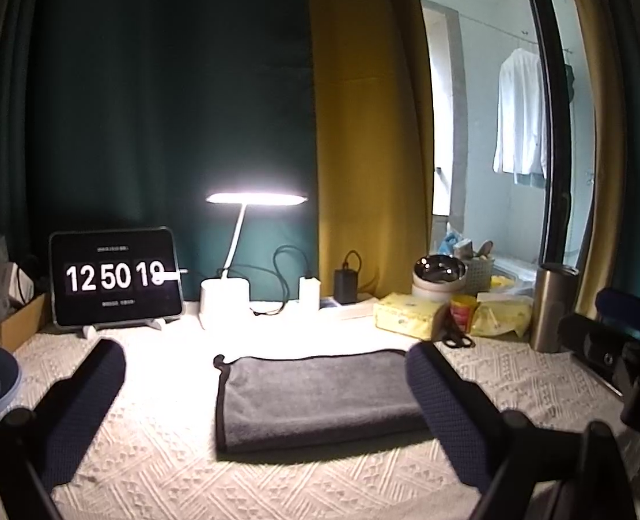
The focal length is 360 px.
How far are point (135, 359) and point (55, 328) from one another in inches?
7.89

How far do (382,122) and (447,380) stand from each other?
0.671 metres

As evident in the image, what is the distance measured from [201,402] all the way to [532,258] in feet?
8.335

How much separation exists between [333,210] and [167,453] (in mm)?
568

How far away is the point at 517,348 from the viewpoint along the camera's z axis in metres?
0.569

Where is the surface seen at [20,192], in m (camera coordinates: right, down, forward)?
(-0.585, -0.132, 0.502)

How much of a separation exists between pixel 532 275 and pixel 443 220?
0.793 metres

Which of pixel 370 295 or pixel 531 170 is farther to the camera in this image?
pixel 531 170

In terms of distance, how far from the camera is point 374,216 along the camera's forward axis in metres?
0.746

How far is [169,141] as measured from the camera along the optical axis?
24.07 inches

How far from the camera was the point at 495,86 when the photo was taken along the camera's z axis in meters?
2.146

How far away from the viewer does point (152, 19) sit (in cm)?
51.8

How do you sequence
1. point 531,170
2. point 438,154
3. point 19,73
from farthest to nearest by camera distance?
point 438,154, point 531,170, point 19,73

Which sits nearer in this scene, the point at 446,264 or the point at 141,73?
the point at 141,73

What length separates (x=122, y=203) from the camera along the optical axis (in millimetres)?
606

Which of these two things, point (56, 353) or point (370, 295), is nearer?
point (56, 353)

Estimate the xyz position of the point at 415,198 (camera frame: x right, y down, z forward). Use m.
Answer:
(0.213, -0.132, 0.751)

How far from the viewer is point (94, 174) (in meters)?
0.568

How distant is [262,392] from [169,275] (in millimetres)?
327

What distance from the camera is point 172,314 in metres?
0.615

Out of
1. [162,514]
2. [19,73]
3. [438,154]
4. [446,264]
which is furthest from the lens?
[438,154]

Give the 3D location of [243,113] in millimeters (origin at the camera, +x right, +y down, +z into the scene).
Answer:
(-139, -280, 619)

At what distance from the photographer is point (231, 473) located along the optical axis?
29.5 centimetres
